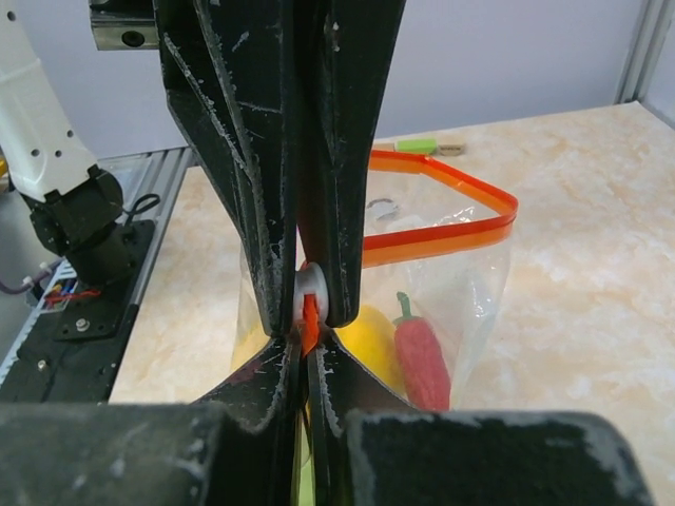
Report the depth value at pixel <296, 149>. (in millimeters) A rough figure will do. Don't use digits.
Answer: ninety-three millimetres
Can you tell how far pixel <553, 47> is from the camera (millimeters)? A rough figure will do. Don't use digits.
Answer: seven hundred six millimetres
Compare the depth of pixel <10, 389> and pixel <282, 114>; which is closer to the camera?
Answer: pixel <282, 114>
